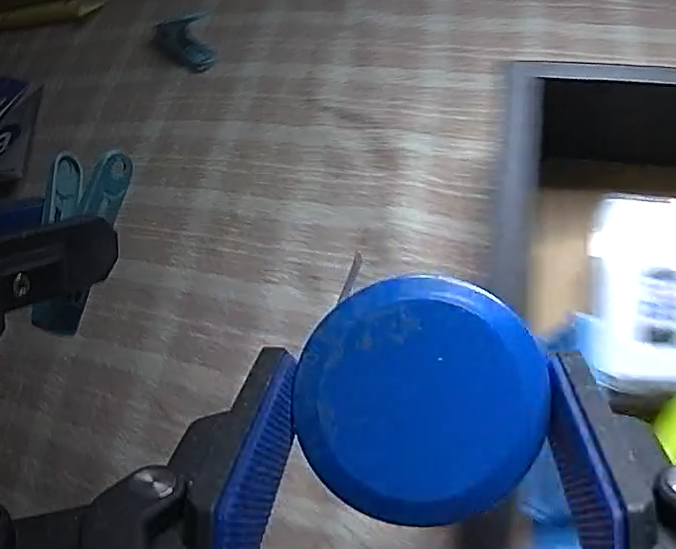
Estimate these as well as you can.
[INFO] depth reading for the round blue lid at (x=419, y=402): 11.0 cm
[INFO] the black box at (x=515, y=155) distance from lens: 19.8 cm
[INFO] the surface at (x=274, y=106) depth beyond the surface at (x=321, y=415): 18.5 cm
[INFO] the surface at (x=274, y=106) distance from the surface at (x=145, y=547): 25.5 cm
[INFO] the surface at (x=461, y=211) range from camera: 24.7 cm
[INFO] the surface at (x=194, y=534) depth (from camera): 7.7 cm
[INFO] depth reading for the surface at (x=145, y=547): 7.2 cm
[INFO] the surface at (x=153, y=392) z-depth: 24.6 cm
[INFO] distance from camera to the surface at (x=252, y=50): 32.1 cm
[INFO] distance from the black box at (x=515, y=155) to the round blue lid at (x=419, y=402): 11.7 cm
